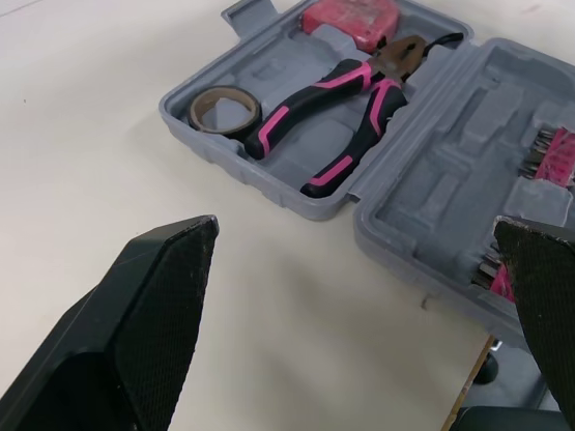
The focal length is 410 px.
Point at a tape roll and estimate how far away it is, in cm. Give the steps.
Location: (207, 99)
Edge pixels: (192, 103), (261, 119)
Size in the image = sqrt((261 - 192)^2 + (119 - 103)^2) = 71 px
Real size: about 4.2 cm
Distance = focal length * real size / size in the image = 410 * 4.2 / 71 = 24.3 cm
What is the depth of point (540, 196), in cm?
20.9
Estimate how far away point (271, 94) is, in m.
0.257
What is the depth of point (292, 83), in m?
0.265
